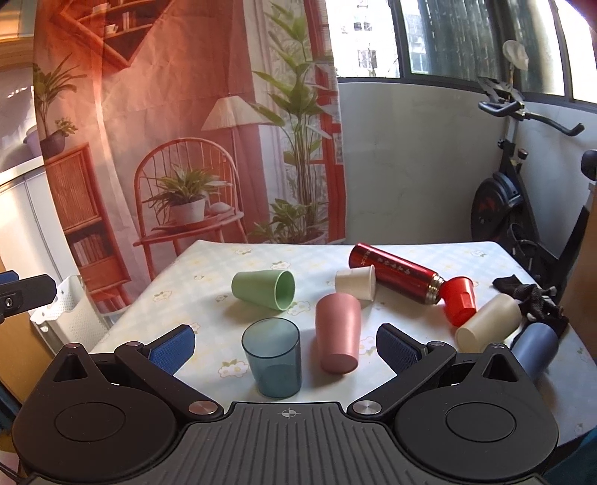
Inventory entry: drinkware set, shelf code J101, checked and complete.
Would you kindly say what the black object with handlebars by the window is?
An exercise bike.
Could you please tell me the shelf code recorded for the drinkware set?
The shelf code for the drinkware set is J101.
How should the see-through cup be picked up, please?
Grip its sides gently and keep it upright.
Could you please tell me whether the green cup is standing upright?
No, it's on its side.
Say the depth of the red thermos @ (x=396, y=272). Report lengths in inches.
~18.7 inches
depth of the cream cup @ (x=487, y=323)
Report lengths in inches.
~12.3 inches
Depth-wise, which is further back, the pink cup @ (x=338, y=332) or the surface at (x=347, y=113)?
the surface at (x=347, y=113)
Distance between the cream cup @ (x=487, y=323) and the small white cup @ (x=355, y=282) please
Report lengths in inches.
~9.2 inches
